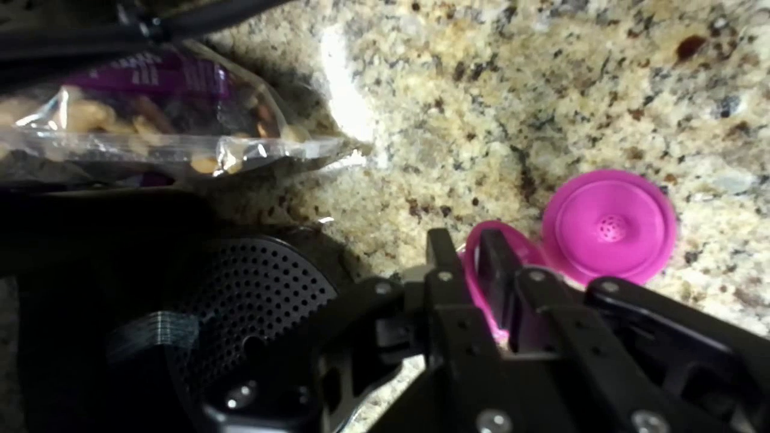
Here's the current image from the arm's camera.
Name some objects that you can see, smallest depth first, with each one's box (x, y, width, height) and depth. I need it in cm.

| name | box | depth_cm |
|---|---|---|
| plastic bag of nuts | [0, 43, 341, 140] | 18.3 |
| black perforated basket | [113, 235, 226, 198] | 22.4 |

